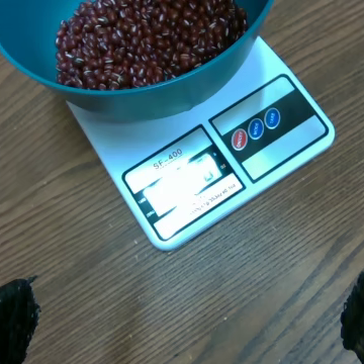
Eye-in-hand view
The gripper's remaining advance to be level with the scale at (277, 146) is 15cm.
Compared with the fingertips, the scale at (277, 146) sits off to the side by 6cm right.
